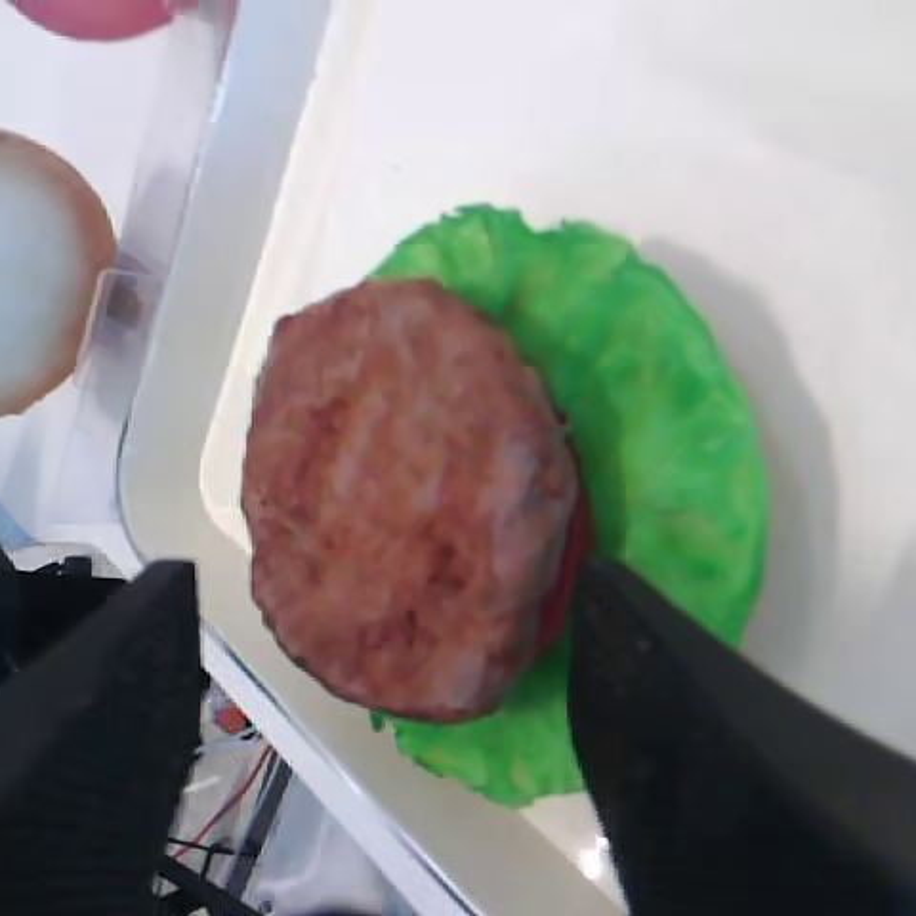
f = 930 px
The lateral offset of the lettuce at [668, 422] from the gripper fingertips is 5.1cm to the right.
The approach-axis offset between the TCP and the lettuce at [668, 422] is 5.1cm.
Straight-line range from the fingertips to the patty at [411, 497]: 6.0cm.
